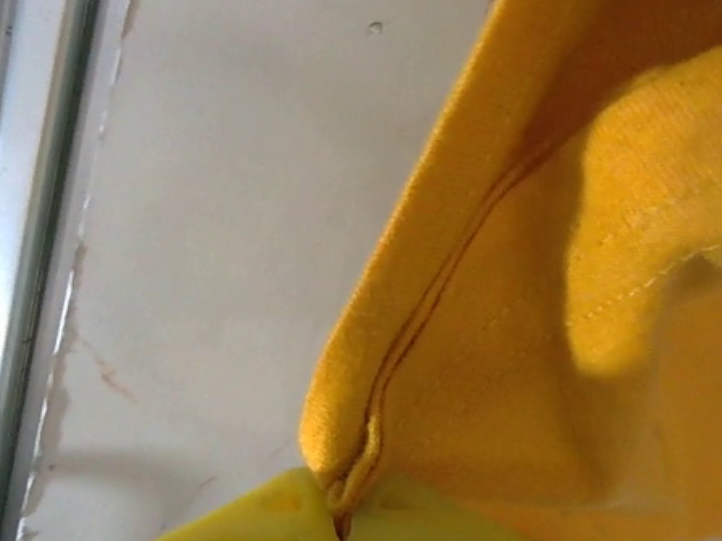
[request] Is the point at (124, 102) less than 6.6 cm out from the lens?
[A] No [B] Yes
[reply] [A]
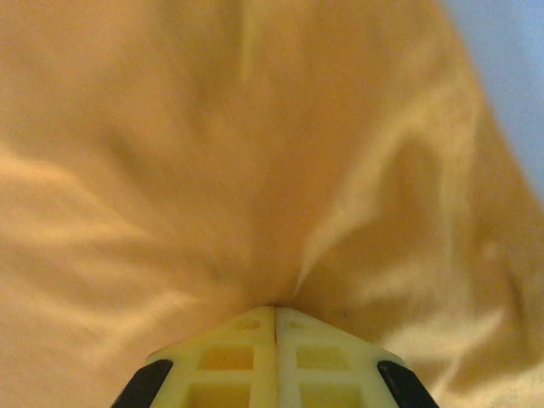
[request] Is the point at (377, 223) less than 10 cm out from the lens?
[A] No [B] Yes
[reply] [B]
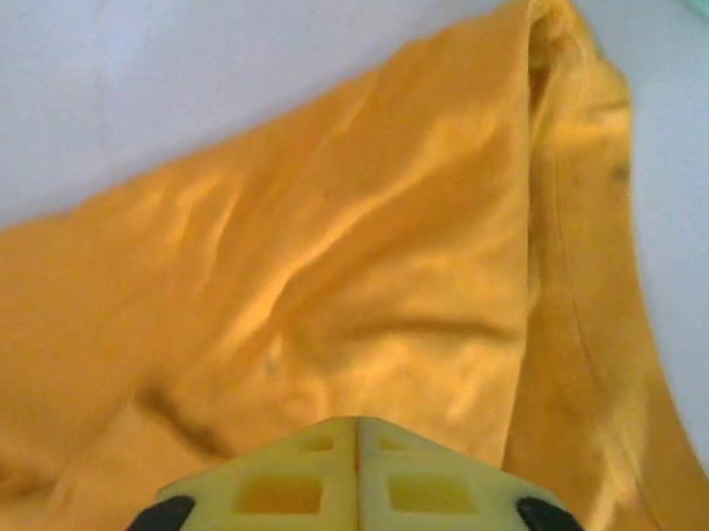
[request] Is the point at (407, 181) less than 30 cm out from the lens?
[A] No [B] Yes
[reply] [B]
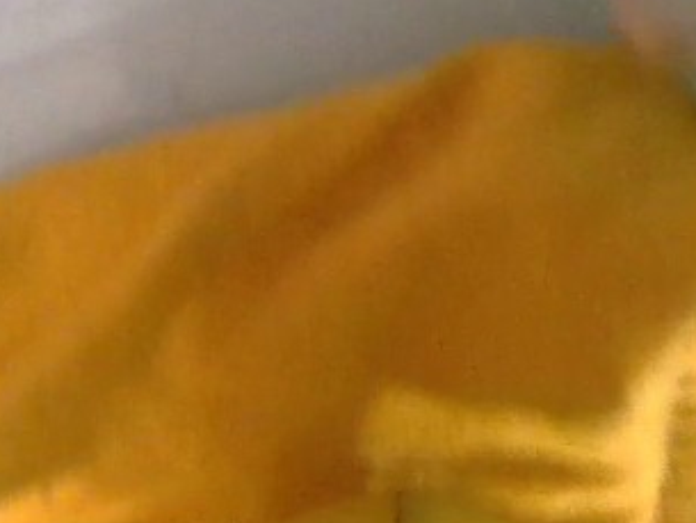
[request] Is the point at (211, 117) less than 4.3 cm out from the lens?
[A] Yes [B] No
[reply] [B]
